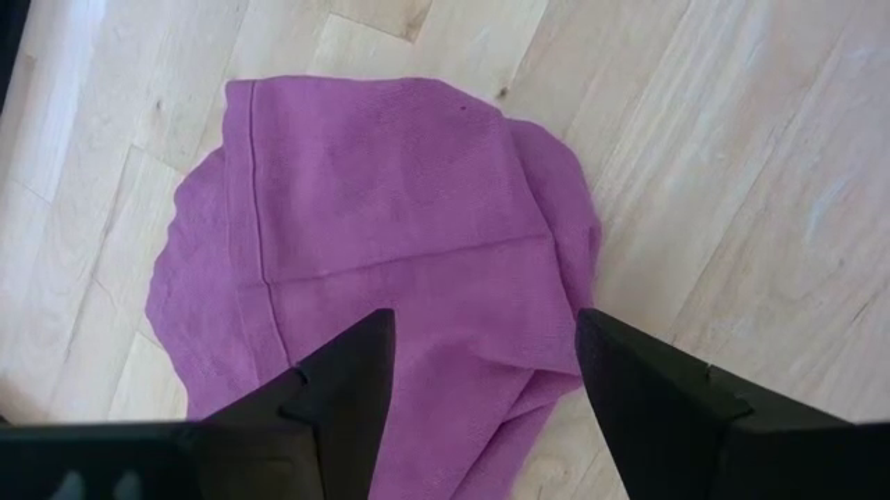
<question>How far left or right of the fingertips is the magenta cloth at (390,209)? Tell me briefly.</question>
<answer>3.2 cm to the left, approximately.</answer>
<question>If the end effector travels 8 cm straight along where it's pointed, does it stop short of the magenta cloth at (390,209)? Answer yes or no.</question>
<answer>no</answer>
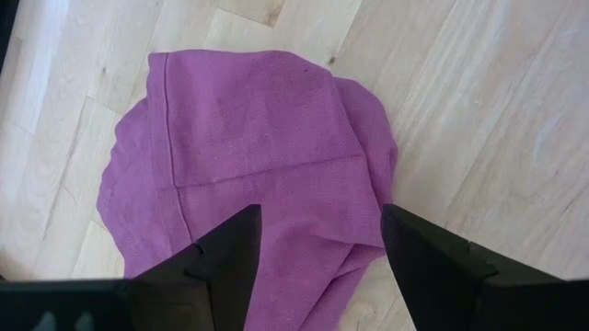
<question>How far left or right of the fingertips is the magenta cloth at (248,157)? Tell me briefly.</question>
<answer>3.7 cm to the left, approximately.</answer>
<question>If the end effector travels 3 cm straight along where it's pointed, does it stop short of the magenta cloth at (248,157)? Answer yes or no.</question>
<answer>yes</answer>
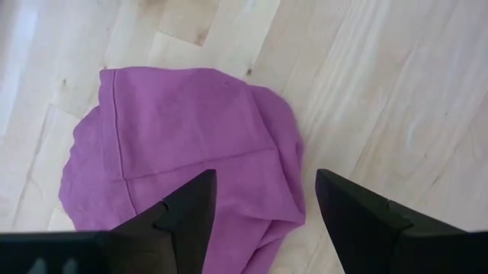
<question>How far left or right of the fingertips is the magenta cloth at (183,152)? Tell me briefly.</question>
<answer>5.3 cm to the left, approximately.</answer>
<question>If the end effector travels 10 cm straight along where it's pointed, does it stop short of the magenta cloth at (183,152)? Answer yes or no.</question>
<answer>no</answer>
